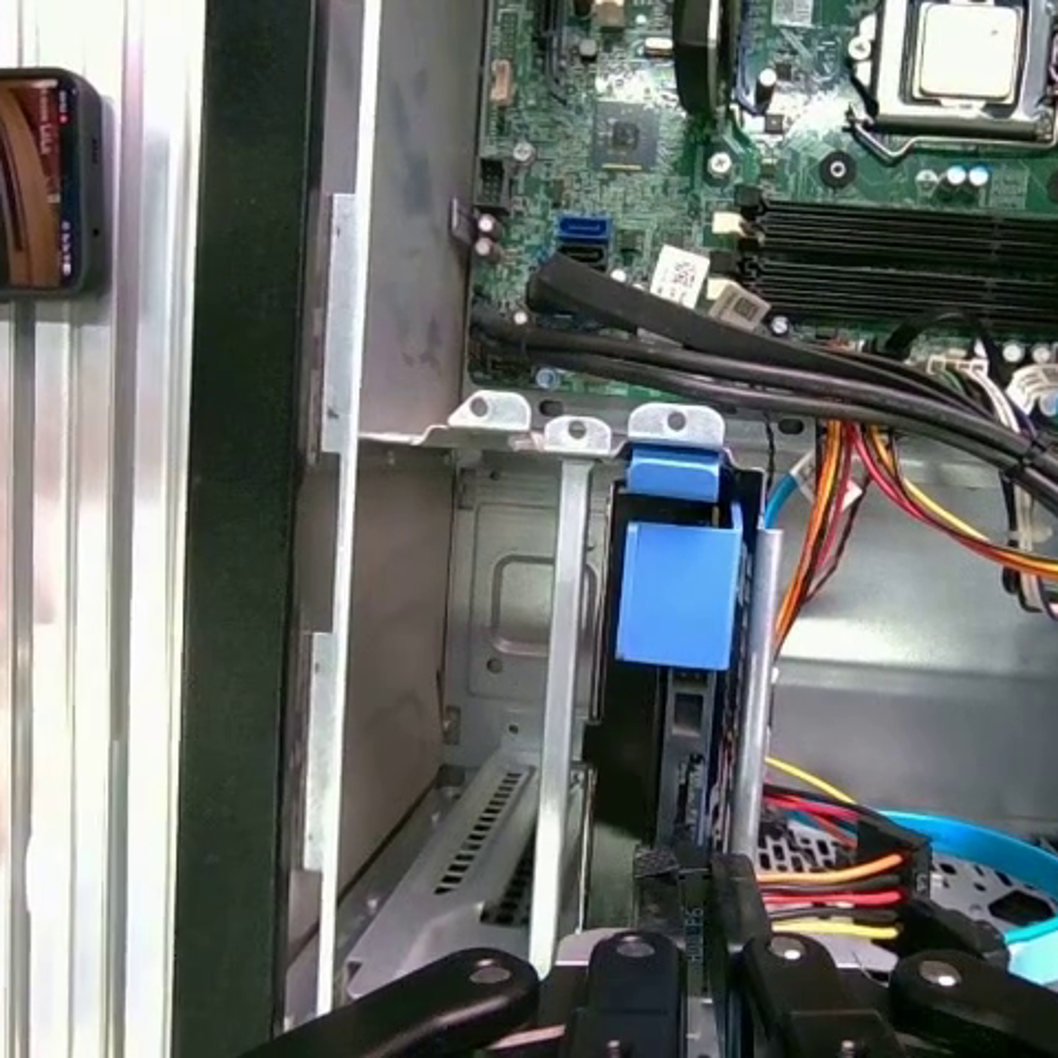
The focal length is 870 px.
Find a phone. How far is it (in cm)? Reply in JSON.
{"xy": [20, 225], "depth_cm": 30.8}
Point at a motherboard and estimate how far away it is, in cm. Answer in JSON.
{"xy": [821, 170], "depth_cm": 28.7}
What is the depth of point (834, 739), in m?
0.319
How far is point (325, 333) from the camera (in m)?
0.150
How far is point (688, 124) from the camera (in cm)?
28.9
